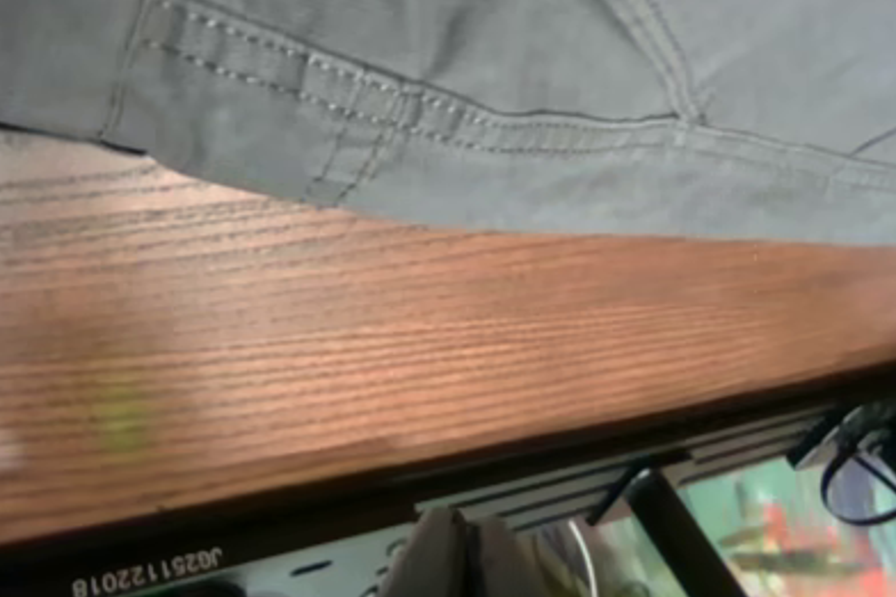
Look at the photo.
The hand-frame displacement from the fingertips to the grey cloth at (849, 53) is 0.123 m right, 0.033 m up and 0.175 m forward.
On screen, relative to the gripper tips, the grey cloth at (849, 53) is higher.
